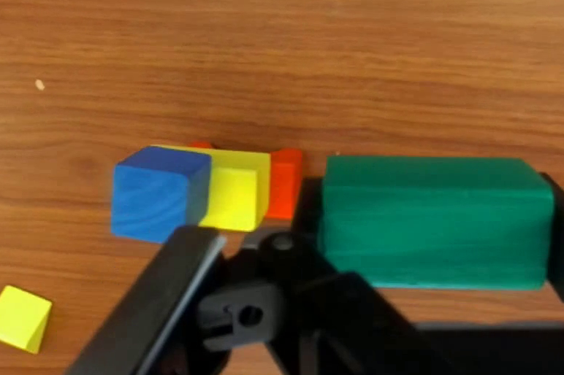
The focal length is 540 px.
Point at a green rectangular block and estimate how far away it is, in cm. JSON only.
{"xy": [436, 222], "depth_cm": 15.1}
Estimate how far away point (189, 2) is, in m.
0.285
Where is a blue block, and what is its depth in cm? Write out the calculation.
Pixel: (164, 175)
Edges: (155, 241), (164, 149)
Size in the image = sqrt((164 - 155)^2 + (241 - 149)^2) = 92 px
Physical size: about 4.0 cm
Distance = focal length * physical size / size in the image = 540 * 4.0 / 92 = 23.5 cm
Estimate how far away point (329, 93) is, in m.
0.290
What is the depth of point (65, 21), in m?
0.294
